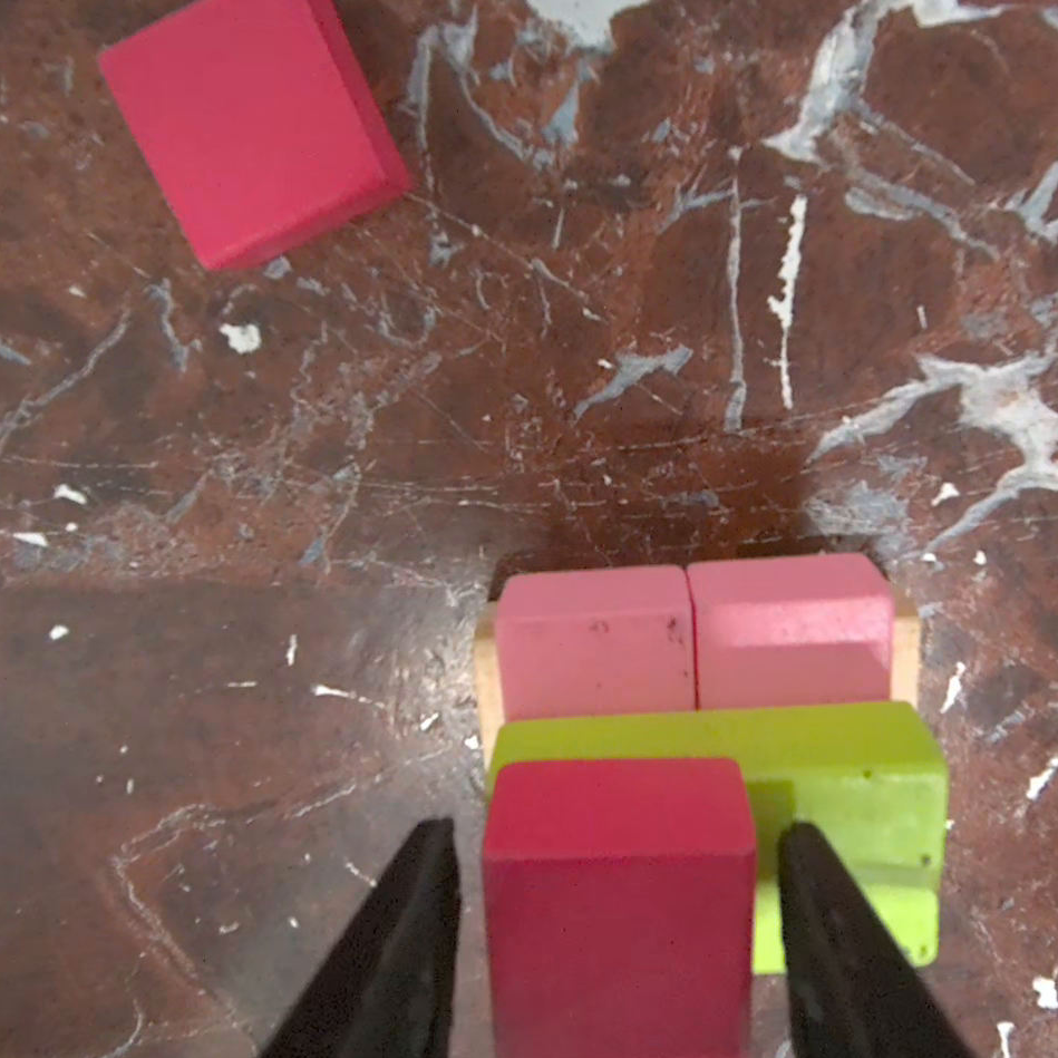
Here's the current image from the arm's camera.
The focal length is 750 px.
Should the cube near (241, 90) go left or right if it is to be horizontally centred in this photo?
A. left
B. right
B. right
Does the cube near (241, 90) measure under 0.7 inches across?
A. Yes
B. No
B. No
